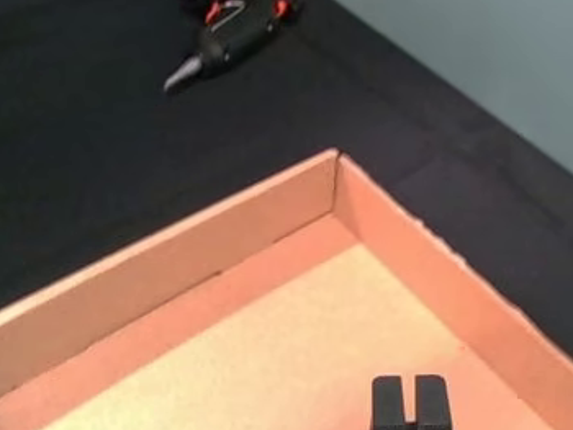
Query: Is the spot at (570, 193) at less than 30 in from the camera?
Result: yes
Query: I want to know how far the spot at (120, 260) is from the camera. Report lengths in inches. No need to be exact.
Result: 10 in
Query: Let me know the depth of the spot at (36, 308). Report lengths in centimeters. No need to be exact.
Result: 25 cm
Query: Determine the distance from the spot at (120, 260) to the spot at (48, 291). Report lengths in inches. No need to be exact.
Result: 1 in
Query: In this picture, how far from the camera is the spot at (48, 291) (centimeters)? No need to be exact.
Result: 25 cm
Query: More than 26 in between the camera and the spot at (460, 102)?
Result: no
